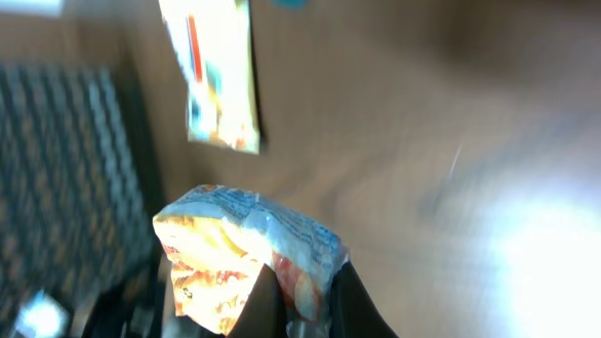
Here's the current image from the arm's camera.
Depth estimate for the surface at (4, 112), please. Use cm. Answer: 41.7 cm or so.
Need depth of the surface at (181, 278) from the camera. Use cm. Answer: Looks like 13.3 cm.
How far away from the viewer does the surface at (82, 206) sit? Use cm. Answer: I'd say 47.3 cm.
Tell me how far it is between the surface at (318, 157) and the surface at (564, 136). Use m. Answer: They're about 0.175 m apart.
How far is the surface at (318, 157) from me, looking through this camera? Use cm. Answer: I'd say 29.8 cm.
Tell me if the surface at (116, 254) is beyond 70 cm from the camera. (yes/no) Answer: no
